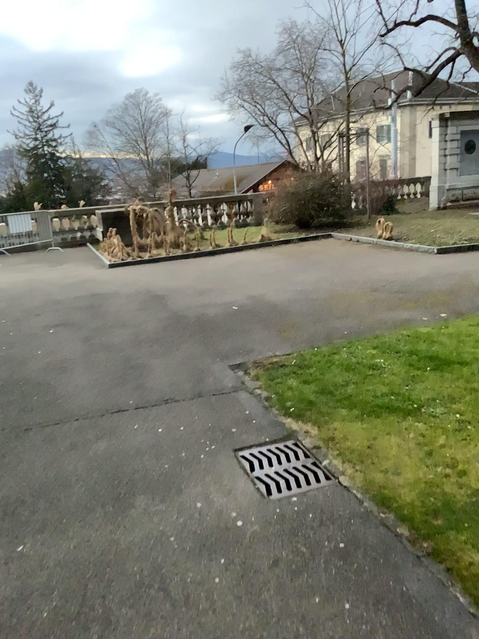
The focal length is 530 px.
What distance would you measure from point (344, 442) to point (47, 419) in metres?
1.97

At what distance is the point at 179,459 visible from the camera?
2.99 metres

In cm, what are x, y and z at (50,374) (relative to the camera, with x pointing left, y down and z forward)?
(156, 51, 440)

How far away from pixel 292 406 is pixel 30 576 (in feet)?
6.24

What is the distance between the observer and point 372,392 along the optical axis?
11.8ft

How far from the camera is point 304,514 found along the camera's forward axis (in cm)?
242

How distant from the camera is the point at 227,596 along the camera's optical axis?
78.0 inches

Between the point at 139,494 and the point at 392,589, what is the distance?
1280mm

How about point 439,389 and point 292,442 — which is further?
point 439,389

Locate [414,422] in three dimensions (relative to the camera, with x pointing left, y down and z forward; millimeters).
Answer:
(-1032, 642, 3119)

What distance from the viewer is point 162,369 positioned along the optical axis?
4422mm

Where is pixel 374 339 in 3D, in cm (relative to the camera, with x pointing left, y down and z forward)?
(-119, 24, 467)

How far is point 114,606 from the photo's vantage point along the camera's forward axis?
197 cm

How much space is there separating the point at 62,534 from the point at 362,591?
1.32 metres

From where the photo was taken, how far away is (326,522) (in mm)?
2354

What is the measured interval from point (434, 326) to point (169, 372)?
245 cm

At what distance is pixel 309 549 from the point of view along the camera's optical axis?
2.19m

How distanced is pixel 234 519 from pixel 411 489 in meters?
0.84

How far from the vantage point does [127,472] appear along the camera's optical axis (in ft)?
9.44
